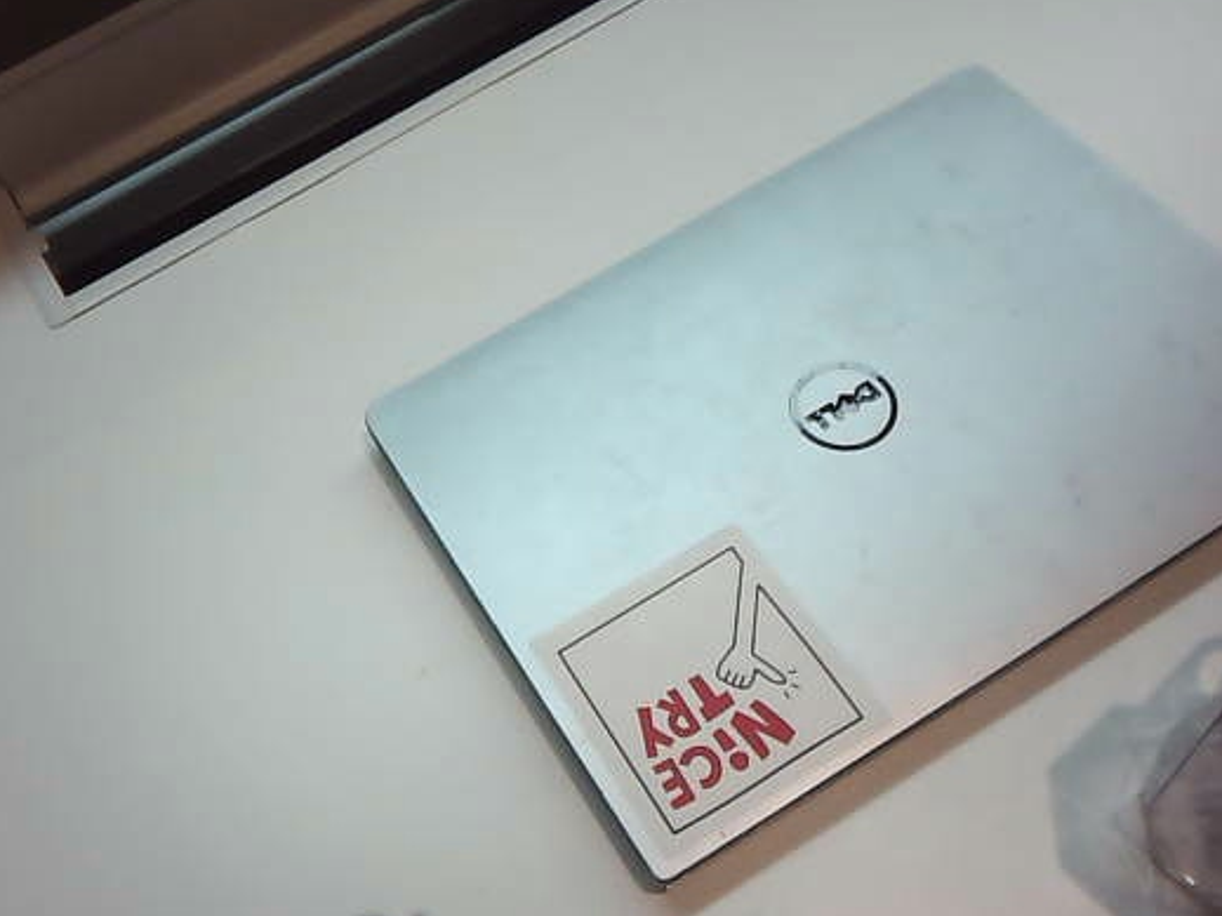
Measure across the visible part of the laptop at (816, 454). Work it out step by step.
True size ~ 32.3 cm
Edge pixels: (509, 650), (1181, 224)
Size in the image = sqrt((1181 - 509)**2 + (650 - 224)**2) = 796 px
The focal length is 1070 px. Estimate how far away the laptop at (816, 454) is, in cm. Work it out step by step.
Distance = focal length * true size / size in the image = 1070 * 32.3 / 796 = 43.4 cm
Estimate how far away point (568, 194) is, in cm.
51.7
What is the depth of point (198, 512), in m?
0.47
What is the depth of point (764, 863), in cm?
36.8
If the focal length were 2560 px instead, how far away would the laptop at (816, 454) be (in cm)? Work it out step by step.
Distance = focal length * true size / size in the image = 2560 * 32.3 / 796 = 103.9 cm
